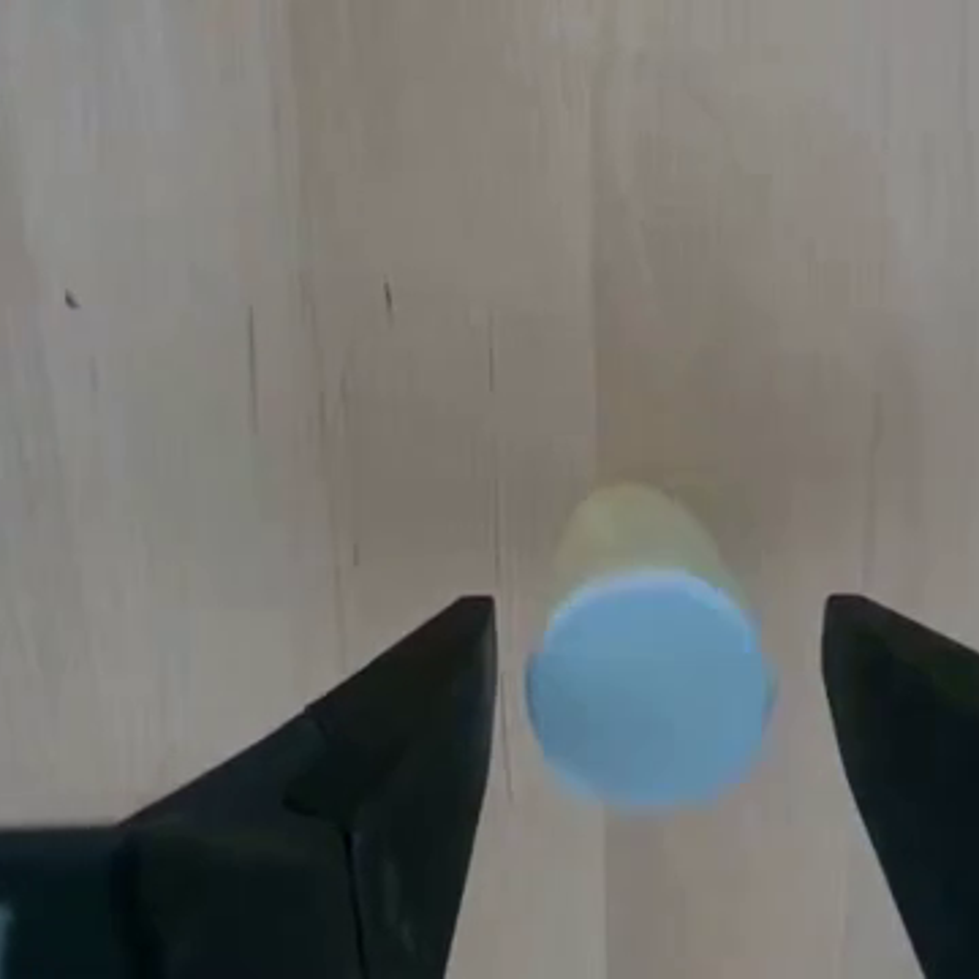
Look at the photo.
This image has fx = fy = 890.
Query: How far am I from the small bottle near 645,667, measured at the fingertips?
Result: ~0.011 m.
